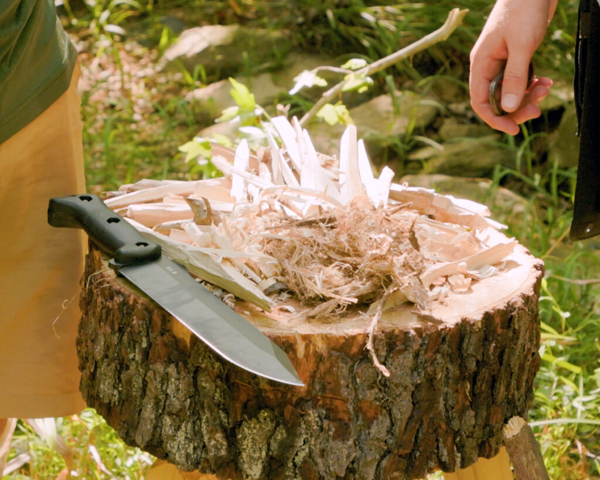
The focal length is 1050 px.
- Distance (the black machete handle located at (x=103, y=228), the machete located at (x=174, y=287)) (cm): 11.8
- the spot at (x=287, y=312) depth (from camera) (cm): 104.5
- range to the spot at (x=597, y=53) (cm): 110.7
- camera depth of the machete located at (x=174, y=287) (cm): 103.4
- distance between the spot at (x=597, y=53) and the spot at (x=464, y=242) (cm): 24.3
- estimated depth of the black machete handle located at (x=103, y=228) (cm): 109.5
